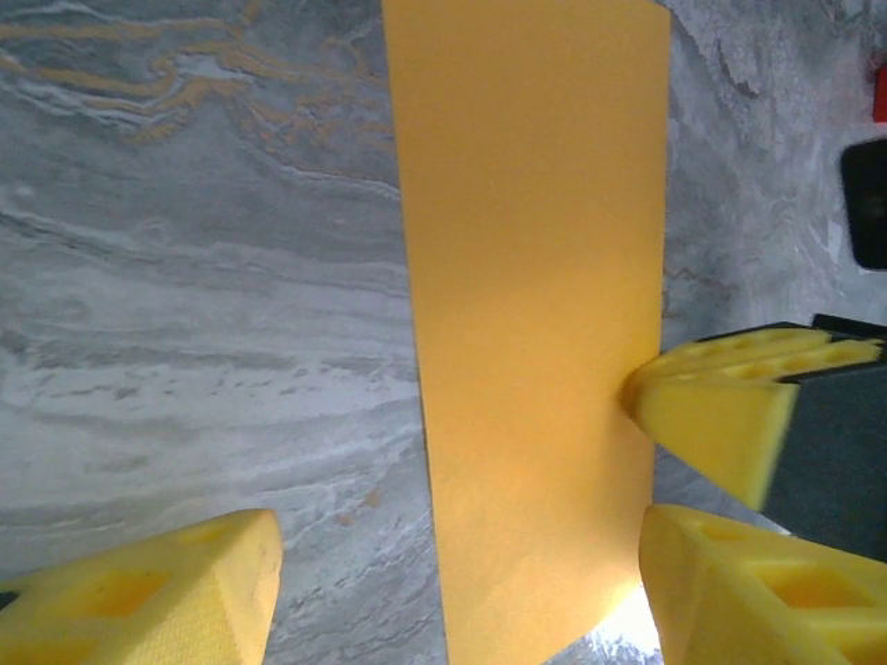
Give the along-axis distance from the fingertip plane to the orange-yellow paper located at [531, 114]. A rough figure will do.
=> 8 centimetres
distance left right from fingers to the orange-yellow paper located at [531, 114]? A rough figure will do.
=> 2 centimetres to the right
As seen by the hand camera, should the hand move up or down to line up on the orange-yellow paper located at [531, 114]?
=> up
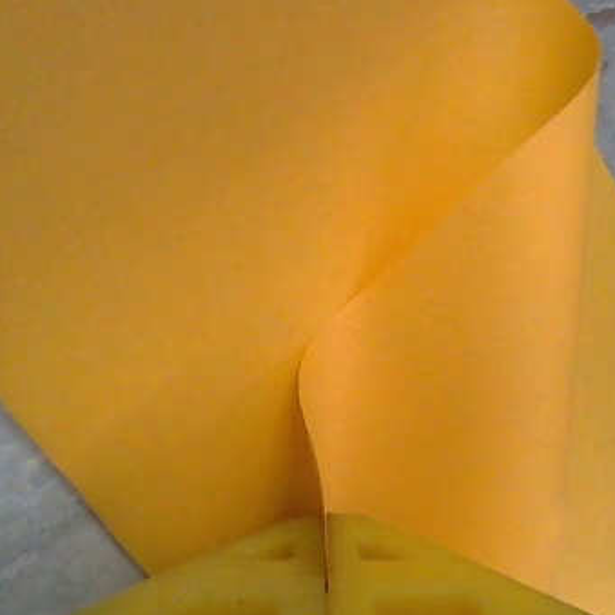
Give the along-axis distance from the fingertip plane to the orange-yellow paper located at [164, 120]. A rough figure will do.
=> 2 centimetres
distance left right from fingers to the orange-yellow paper located at [164, 120]? A rough figure will do.
=> 2 centimetres to the left
As seen by the hand camera, should the hand move up or down to line up on the orange-yellow paper located at [164, 120]?
=> up
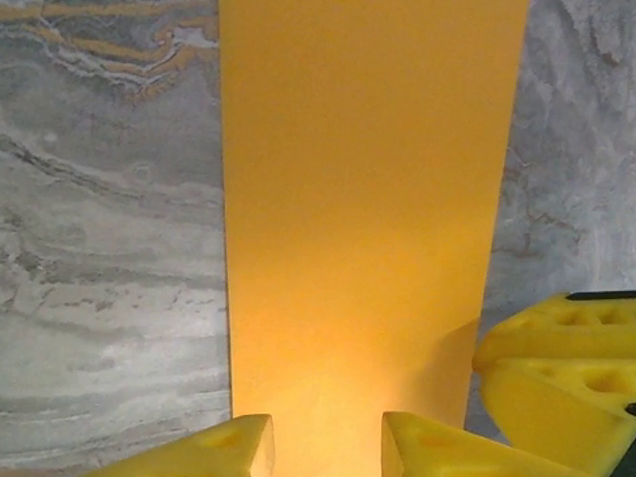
Give the along-axis distance from the fingertip plane to the orange-yellow paper located at [372, 33]. A rough figure will do.
=> 7 centimetres
distance left right from fingers to the orange-yellow paper located at [372, 33]? A rough figure will do.
=> 1 centimetre to the right
As seen by the hand camera, should the hand move up or down to line up on the orange-yellow paper located at [372, 33]?
=> up
